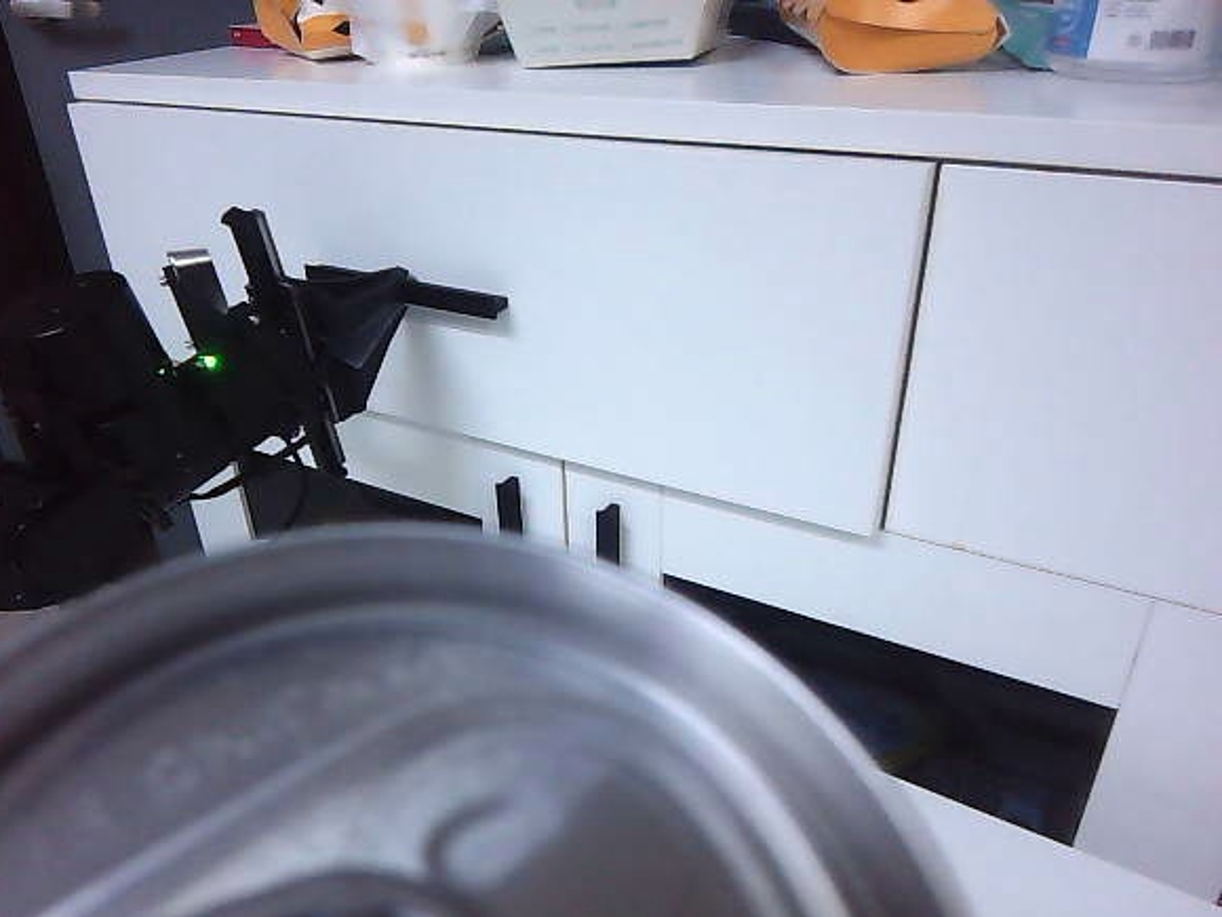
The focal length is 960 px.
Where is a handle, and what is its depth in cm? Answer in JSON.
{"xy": [612, 517], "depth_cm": 60.0}
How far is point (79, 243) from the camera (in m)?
1.548
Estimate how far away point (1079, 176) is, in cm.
38.9
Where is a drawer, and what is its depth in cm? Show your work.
Position in the image: (1060, 437)
Endpoints: (1054, 569), (1082, 176)
Size in the image = √((1082 − 1054)² + (569 − 176)²) = 394 px
Actual size ≈ 18.6 cm
Depth = focal length × actual size ÷ size in the image = 960 × 18.6 ÷ 394 = 45.3 cm
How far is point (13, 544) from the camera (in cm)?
42.5
